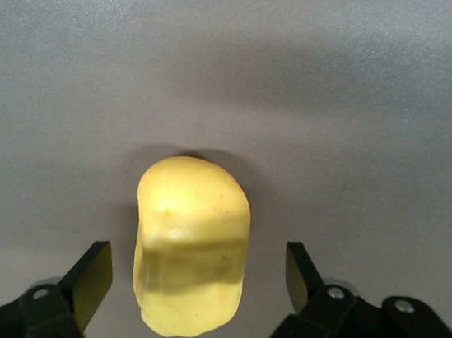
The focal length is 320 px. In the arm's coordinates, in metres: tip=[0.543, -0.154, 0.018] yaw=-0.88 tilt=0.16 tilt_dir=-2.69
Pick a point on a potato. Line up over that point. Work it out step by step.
Potato: pixel (191, 243)
Spot straight below the gripper: (198, 264)
Error right in the image: about 0.000 m
Error up in the image: about 0.027 m
Image right, in the arm's axes = (cos(yaw), sin(yaw)) = (cos(-0.88), sin(-0.88)) = (0.637, -0.771)
Image up, in the arm's axes = (-sin(yaw), cos(yaw)) = (0.771, 0.637)
Move = error right * image right + error up * image up = 0.000 * (0.637, -0.771) + 0.027 * (0.771, 0.637) = (0.021, 0.017) m
New position = tip + move = (0.543, -0.154) + (0.021, 0.017) = (0.564, -0.137) m
Length of the move = sqrt(0.021^2 + 0.017^2) = 0.027 m
Already lined up (within 0.02 m)? 0.027 >= 0.02, so no
